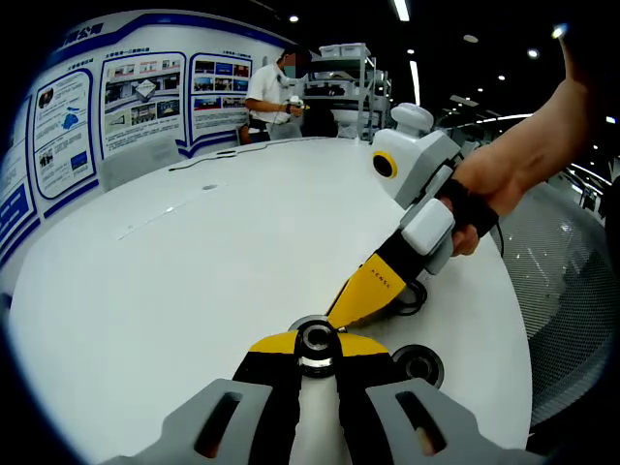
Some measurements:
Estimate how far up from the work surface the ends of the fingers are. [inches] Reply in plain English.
I'd estimate 1.1 inches.
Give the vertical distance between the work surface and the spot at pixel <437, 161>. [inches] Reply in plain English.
Its height is 4.8 inches.
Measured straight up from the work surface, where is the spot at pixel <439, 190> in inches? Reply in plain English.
Its height is 4.1 inches.
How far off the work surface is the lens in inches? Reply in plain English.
The camera is at 5.5 inches.
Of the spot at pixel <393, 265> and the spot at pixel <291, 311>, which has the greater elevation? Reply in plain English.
The spot at pixel <393, 265> is higher.
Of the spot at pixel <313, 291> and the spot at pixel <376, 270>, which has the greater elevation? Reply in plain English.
The spot at pixel <376, 270> is higher.
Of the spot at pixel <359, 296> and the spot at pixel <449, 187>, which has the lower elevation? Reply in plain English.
It's the spot at pixel <359, 296>.
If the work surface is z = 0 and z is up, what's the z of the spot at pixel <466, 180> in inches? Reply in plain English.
Its height is 4.5 inches.
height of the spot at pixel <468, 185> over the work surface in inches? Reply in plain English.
Its height is 4.4 inches.
